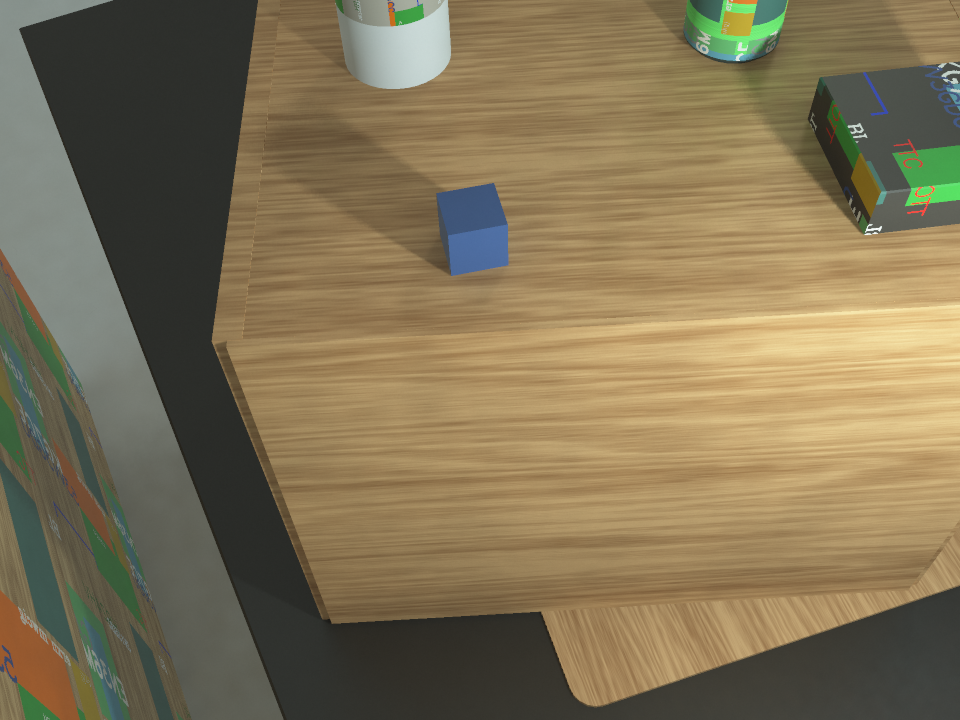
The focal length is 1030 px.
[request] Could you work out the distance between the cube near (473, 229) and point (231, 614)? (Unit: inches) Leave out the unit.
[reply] 41.3
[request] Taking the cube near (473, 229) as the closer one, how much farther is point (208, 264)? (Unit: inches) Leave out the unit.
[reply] 18.3
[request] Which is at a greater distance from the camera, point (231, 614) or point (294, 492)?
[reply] point (231, 614)
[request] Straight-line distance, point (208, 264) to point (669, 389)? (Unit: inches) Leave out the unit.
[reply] 21.6
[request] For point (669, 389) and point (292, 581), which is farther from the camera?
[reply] point (292, 581)
